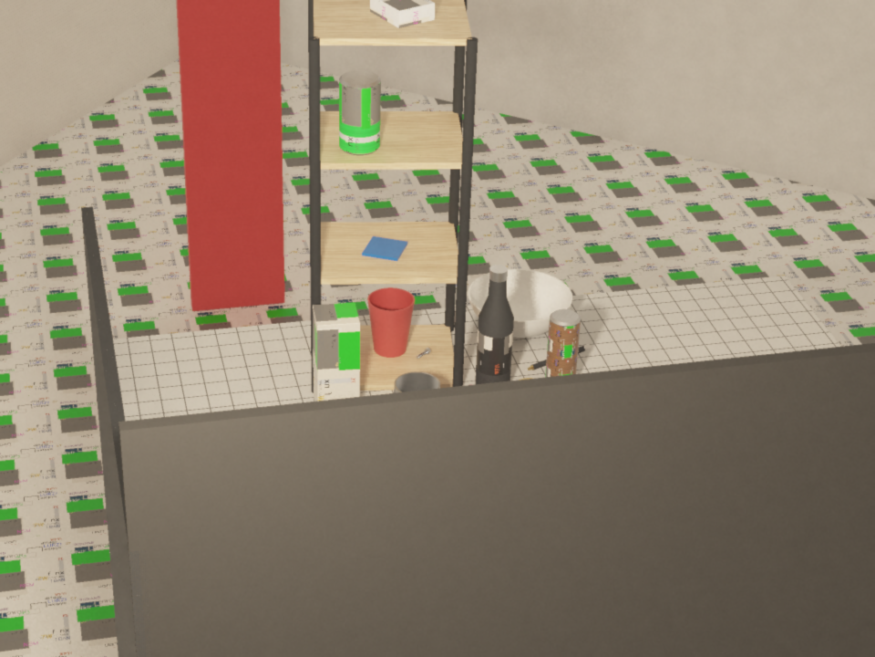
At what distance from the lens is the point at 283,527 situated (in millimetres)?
2288

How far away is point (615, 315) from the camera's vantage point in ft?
10.814

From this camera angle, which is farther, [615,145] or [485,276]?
[615,145]

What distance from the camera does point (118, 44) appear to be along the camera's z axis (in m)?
6.260

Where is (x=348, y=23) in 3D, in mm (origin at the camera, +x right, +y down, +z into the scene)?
(-138, -473, 2776)

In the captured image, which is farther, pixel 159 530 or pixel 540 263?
pixel 540 263

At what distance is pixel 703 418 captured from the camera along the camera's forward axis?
7.728 ft

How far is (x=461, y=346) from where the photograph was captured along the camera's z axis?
9.884 feet

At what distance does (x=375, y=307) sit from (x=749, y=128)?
3109 mm

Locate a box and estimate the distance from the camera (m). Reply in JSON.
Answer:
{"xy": [335, 351], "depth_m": 2.885}

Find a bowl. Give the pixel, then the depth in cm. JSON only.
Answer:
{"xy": [526, 299], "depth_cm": 330.1}

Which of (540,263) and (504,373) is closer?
(504,373)

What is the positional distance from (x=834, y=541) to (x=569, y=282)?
110.44 inches

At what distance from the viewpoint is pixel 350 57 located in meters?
6.486

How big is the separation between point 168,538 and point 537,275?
1221 millimetres

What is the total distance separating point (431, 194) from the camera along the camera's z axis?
5752 mm

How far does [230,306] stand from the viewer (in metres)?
5.099

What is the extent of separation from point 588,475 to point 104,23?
4.213m

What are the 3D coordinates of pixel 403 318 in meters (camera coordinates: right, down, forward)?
(-0.059, -0.018, 3.082)
